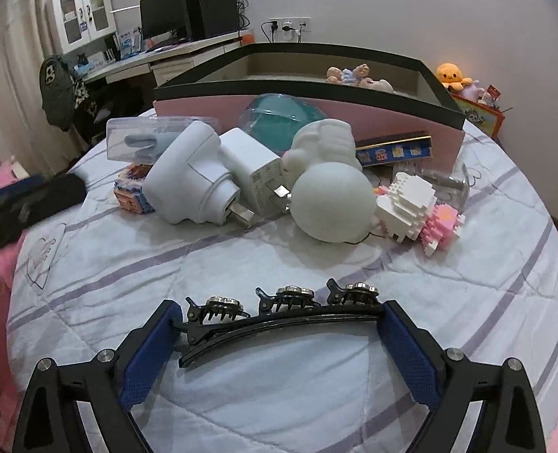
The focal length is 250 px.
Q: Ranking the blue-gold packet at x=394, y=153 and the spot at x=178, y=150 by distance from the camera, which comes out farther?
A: the blue-gold packet at x=394, y=153
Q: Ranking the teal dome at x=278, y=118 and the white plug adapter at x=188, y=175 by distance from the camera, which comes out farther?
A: the teal dome
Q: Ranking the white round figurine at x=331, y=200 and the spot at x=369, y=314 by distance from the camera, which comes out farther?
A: the white round figurine at x=331, y=200
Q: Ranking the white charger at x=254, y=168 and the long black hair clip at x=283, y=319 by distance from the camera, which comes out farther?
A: the white charger
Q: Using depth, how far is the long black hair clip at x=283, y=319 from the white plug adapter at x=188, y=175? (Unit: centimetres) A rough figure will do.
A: 9 centimetres
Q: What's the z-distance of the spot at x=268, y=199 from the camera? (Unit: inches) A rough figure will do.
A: 6 inches
